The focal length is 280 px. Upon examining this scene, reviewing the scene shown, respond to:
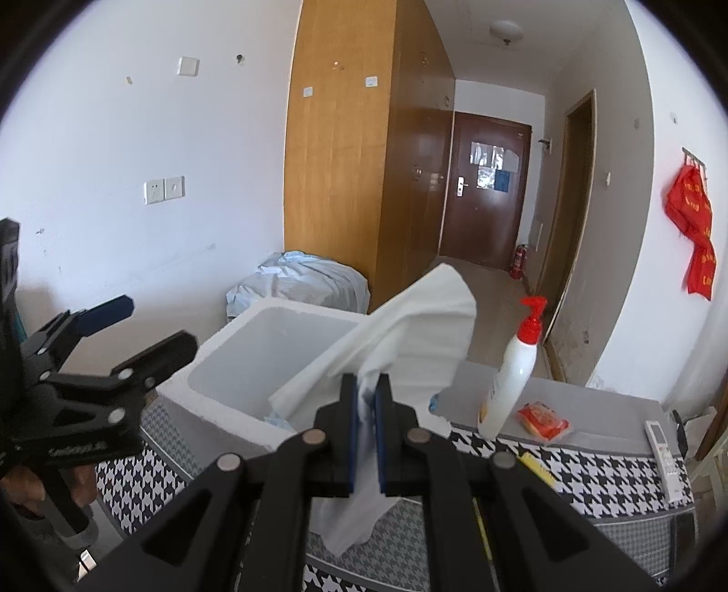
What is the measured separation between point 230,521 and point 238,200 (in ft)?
4.52

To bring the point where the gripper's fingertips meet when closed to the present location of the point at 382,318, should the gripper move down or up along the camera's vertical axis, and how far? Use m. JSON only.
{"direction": "up", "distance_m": 0.032}

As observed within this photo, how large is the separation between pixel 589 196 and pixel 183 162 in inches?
90.88

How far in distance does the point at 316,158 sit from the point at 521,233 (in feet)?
9.86

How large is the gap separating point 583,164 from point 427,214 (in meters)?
1.65

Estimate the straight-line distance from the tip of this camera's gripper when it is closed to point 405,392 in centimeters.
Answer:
2.1

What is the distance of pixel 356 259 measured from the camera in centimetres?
147.0

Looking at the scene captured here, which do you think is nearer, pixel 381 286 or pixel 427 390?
pixel 427 390

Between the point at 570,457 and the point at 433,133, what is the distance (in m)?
2.46

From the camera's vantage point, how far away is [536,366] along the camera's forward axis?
65.05 inches

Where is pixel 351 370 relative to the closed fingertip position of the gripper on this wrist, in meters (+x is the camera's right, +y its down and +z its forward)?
(-0.007, -0.009, -0.005)

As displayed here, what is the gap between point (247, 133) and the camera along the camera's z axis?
41.45 inches

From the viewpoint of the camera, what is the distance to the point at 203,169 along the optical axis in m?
0.92

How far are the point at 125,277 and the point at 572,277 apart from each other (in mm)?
2501

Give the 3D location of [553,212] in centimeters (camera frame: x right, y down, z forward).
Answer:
(184.3, -94.9, 213.5)

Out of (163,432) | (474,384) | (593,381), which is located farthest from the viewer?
(593,381)

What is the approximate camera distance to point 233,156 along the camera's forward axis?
103.6cm

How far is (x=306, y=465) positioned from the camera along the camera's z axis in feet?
0.23

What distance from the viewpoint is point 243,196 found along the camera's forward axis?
1.19 m

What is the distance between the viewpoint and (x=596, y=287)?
3.893 ft

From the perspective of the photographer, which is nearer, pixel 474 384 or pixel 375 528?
pixel 375 528

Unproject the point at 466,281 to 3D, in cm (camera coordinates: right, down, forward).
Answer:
(114.9, -31.9, 298.8)

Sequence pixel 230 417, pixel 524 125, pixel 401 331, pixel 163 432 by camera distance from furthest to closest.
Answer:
pixel 524 125, pixel 163 432, pixel 230 417, pixel 401 331

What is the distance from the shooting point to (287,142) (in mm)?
1308

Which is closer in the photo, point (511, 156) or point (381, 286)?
point (381, 286)

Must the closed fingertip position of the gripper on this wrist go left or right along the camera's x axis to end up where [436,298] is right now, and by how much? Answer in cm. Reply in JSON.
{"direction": "right", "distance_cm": 3.3}

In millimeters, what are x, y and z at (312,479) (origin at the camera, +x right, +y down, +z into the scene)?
(-14, 46, 65)
